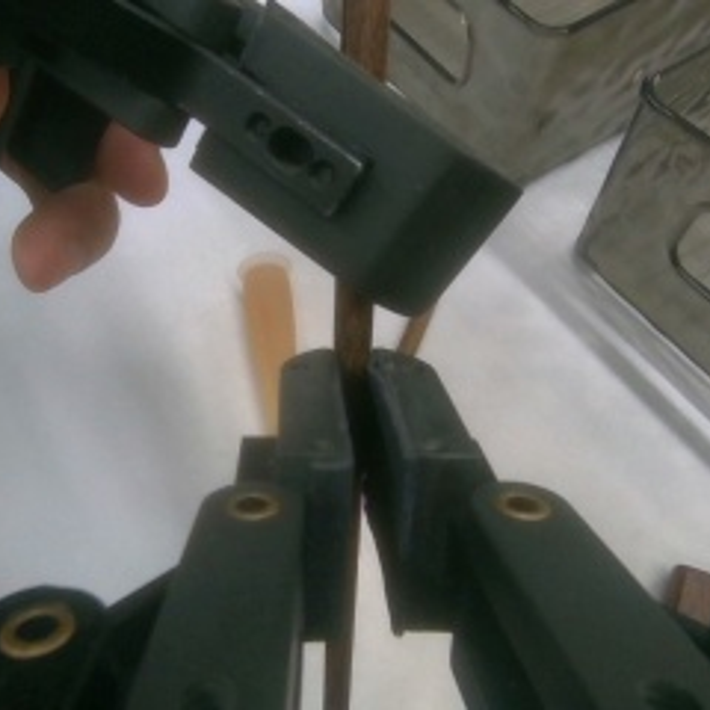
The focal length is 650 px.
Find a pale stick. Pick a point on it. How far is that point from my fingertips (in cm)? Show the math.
Where the fingertips would meet: pixel (345, 392), depth ~ 11.2 cm
Pale stick: pixel (267, 323), depth ~ 24.5 cm
Ahead = object depth - fingertip depth = 24.5 - 11.2 = 13.3 cm
Right of the fingertips ~ -1.9 cm
Down from the fingertips ~ -1.8 cm
Total distance = sqrt(ahead**2 + right**2 + down**2) = sqrt(13.3**2 + (-1.9)**2 + (-1.8)**2) = 13.6 cm
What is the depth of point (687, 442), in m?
0.212
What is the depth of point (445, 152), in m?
0.083
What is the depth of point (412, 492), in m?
0.067
